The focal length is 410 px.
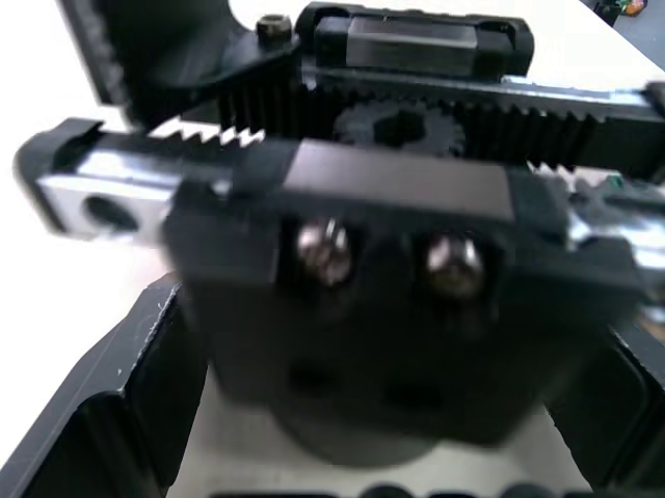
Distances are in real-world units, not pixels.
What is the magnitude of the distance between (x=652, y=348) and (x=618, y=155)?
30 mm

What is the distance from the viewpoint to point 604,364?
0.07 m

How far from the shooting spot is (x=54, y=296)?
10.1cm

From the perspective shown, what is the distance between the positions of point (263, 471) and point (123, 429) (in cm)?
3.0

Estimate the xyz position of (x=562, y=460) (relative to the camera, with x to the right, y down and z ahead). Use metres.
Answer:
(0.045, 0.041, 0.078)

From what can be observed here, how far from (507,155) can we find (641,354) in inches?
1.43

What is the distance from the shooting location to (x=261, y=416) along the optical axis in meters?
0.08

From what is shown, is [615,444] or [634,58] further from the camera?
[634,58]

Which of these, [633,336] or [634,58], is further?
[634,58]

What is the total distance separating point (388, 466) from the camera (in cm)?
7.5

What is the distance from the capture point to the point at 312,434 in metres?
0.06

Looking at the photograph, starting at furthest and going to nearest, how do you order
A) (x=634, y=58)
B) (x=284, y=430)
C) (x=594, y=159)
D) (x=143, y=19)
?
(x=634, y=58)
(x=284, y=430)
(x=594, y=159)
(x=143, y=19)

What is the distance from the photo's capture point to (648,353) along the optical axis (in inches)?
2.41

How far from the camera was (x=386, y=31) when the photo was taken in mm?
60

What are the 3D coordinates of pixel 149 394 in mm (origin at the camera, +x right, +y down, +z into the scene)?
(-27, 22, 62)

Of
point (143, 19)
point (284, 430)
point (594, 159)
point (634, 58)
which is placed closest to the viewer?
point (143, 19)

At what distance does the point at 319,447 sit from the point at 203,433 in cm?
2.5

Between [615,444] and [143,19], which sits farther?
[615,444]

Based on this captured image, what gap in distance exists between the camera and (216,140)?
4.9cm

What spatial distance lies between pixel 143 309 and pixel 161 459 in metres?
0.02

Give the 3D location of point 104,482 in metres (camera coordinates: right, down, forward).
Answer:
(-0.032, 0.033, 0.058)

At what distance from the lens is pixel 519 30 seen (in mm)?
61
